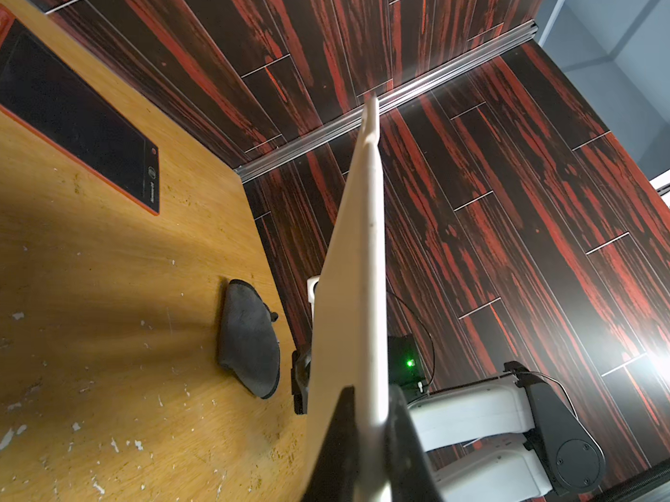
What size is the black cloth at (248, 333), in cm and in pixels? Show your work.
Actual size ≈ 15.8 cm
Opposite edges: (247, 389), (250, 285)
Size in pixels = √((250 − 247)² + (389 − 285)²) = 104 px
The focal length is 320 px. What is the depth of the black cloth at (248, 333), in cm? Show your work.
Depth = focal length × actual size / size in pixels = 320 × 15.8 / 104 = 48.6 cm
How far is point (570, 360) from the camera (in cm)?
70.1
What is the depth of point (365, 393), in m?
0.079
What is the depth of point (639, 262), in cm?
72.7
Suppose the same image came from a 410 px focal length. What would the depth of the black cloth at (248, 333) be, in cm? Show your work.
Depth = focal length × actual size / size in pixels = 410 × 15.8 / 104 = 62.3 cm
